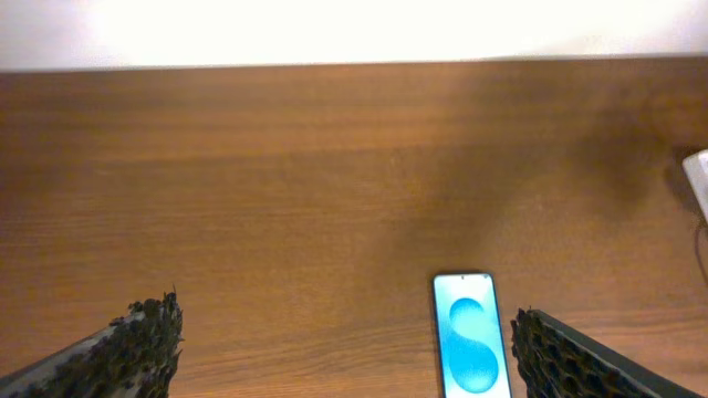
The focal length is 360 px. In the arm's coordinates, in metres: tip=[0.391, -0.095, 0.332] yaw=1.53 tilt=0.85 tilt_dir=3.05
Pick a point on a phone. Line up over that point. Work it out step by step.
Phone: pixel (470, 342)
Going straight down, the gripper lands at: (334, 342)
Offset right in the image ≈ 0.156 m
Offset up in the image ≈ 0.001 m
Image right, in the arm's axes = (cos(yaw), sin(yaw)) = (cos(1.53), sin(1.53)) = (0.041, 0.999)
Image up, in the arm's axes = (-sin(yaw), cos(yaw)) = (-0.999, 0.041)
Move = offset right * image right + offset up * image up = 0.156 * (0.041, 0.999) + 0.001 * (-0.999, 0.041) = (0.005, 0.156) m
Goal = tip + move = (0.391, -0.095) + (0.005, 0.156) = (0.396, 0.061) m
Distance to move = sqrt(0.005^2 + 0.156^2) = 0.156 m
Already lined up (within 0.02 m)? 0.156 >= 0.02, so no
